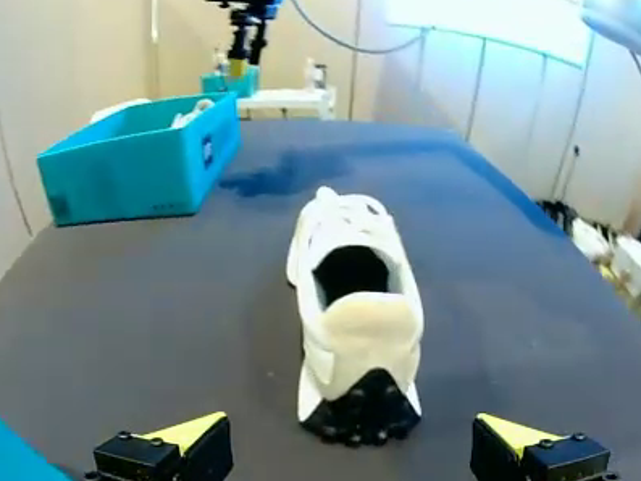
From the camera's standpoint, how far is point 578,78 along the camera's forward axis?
5.605 ft

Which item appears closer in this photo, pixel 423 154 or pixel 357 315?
pixel 357 315

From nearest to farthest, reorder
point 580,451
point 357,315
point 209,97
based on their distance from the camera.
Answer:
point 580,451 < point 357,315 < point 209,97

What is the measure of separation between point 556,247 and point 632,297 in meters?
1.974

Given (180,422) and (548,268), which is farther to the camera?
(548,268)

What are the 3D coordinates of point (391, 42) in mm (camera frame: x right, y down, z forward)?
(424, -1325, 1953)

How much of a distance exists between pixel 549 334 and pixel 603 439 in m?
0.140

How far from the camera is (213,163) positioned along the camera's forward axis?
0.600 meters

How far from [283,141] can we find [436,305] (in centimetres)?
63.4

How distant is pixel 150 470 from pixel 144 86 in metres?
3.189

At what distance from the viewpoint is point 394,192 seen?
1.944 feet

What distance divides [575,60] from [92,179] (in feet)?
6.270

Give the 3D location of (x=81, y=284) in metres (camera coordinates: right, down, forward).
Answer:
(-0.312, 0.044, 0.362)

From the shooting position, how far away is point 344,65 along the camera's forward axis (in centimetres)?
212.9

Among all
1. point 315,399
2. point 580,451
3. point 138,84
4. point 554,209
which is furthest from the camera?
point 138,84

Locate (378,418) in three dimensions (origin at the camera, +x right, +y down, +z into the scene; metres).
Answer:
(0.037, 0.115, 0.198)

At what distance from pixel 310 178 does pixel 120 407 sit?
0.499 meters

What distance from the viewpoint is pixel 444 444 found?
0.691ft

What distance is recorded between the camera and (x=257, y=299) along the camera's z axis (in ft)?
1.144

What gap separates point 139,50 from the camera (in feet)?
7.361

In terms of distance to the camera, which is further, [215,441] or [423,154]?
[423,154]

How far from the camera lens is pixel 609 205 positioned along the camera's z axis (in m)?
2.086

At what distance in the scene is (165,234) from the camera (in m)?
0.459
